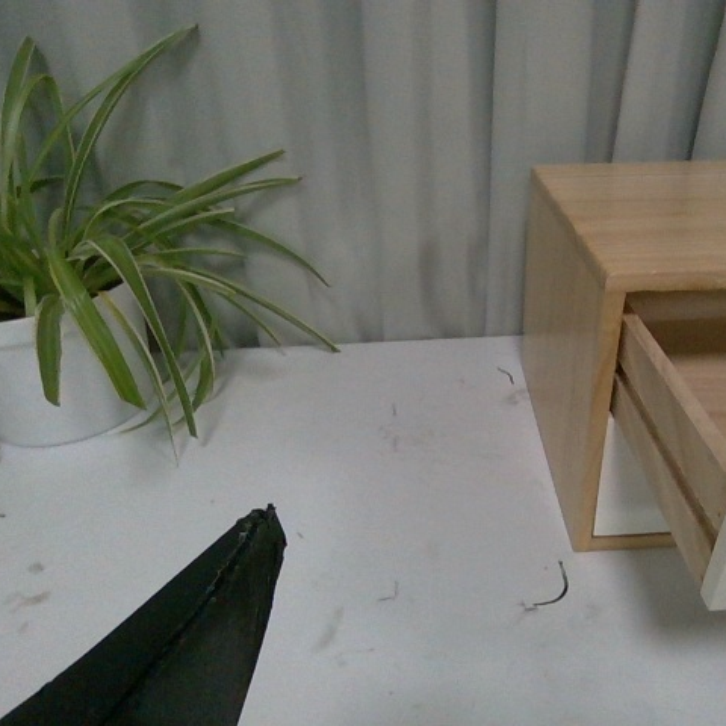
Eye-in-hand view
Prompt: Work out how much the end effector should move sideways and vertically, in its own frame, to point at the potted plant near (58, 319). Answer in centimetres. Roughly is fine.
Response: left: 29 cm; down: 12 cm

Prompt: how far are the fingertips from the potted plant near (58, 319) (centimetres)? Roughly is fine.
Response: 45 cm

